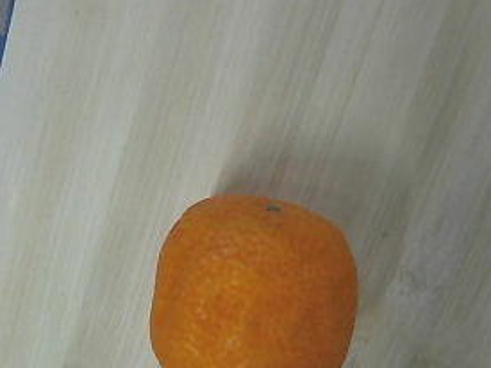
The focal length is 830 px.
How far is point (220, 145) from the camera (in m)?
0.30
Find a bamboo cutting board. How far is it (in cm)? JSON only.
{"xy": [241, 29], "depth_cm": 28.2}
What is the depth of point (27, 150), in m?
0.31
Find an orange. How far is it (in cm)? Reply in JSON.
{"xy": [257, 283], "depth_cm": 24.9}
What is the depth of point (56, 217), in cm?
31.5
